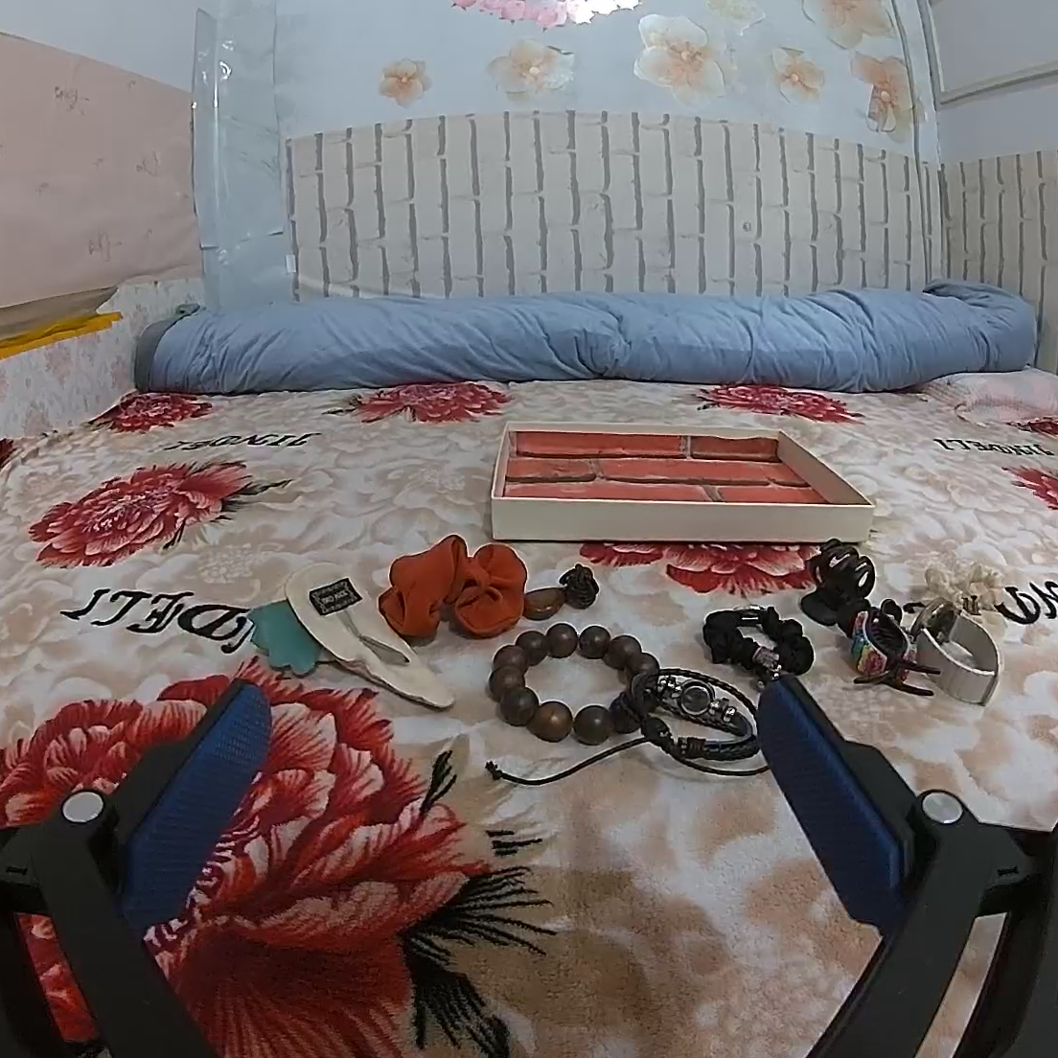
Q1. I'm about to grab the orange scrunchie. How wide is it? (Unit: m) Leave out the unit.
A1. 0.050

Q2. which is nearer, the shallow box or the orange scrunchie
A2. orange scrunchie

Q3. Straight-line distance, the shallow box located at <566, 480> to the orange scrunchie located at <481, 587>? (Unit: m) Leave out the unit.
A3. 0.268

